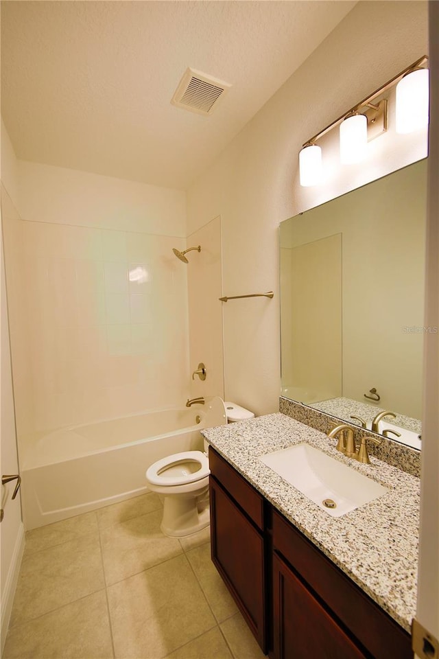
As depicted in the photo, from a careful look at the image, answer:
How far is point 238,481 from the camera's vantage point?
3.85 ft

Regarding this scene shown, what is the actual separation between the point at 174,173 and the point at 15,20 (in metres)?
1.47

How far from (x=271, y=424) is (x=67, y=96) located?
2240mm

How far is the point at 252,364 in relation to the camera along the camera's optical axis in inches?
79.7

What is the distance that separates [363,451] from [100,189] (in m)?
2.89

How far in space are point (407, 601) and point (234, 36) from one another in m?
2.10

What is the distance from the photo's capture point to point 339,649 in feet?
2.39

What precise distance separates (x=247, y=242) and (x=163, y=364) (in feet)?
5.33

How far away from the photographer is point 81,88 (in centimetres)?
161

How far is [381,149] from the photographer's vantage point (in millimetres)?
1125

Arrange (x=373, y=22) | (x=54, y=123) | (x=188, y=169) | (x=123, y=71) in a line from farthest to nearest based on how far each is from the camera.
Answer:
(x=188, y=169) > (x=54, y=123) > (x=123, y=71) > (x=373, y=22)

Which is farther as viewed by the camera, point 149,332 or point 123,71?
point 149,332

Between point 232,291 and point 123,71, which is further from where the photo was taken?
point 232,291

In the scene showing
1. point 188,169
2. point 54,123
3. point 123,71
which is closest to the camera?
point 123,71

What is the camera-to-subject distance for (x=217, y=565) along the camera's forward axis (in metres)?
1.41

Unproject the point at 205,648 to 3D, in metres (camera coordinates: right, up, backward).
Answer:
(-0.06, -1.36, -1.21)

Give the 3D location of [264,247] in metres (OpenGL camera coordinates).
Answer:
(0.29, 0.53, -1.84)

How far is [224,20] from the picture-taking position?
1.25 metres

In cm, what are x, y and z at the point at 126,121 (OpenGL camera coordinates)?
(-62, 140, -190)

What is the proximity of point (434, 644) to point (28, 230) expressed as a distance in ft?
9.96

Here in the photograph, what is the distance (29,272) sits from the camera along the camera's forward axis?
2404 millimetres

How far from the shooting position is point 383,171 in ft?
3.70

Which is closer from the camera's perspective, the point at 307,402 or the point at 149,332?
the point at 307,402
